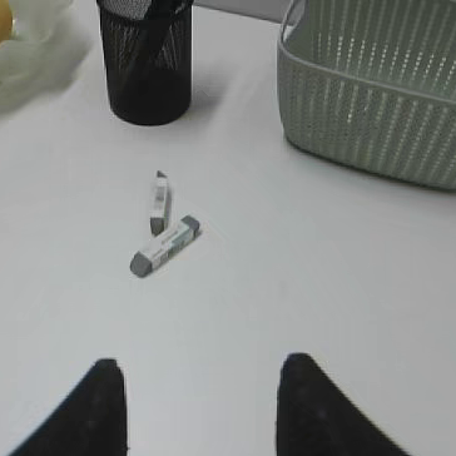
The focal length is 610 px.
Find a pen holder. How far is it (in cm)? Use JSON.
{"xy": [147, 36], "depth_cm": 50.8}
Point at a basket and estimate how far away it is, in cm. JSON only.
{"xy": [422, 62], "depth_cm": 55.9}
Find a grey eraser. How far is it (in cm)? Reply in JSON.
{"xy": [140, 263], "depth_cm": 43.9}
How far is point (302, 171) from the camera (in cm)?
51.4
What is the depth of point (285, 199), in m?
0.492
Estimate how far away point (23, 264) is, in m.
0.446
